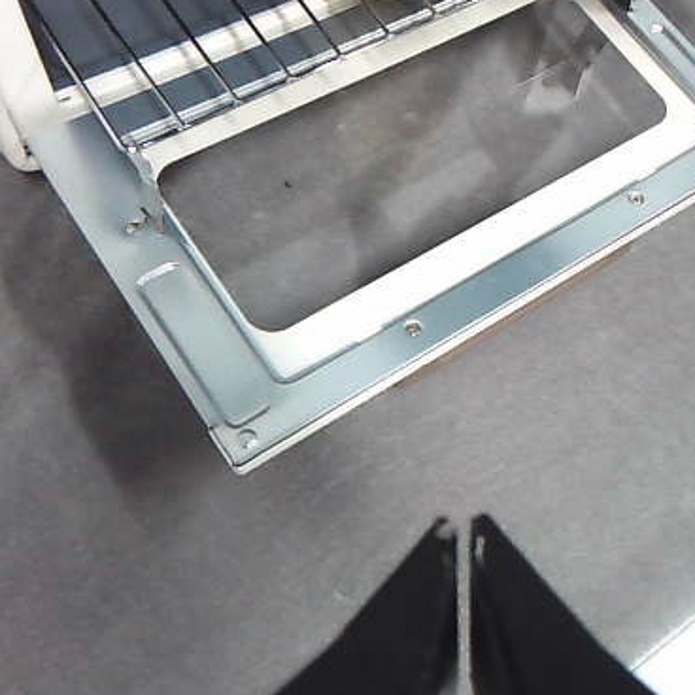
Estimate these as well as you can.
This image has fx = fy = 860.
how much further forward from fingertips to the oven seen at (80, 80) 0.232 meters
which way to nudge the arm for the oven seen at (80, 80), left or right left
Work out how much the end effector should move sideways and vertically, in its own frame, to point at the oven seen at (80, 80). 0.149 meters to the left; 0.048 meters up
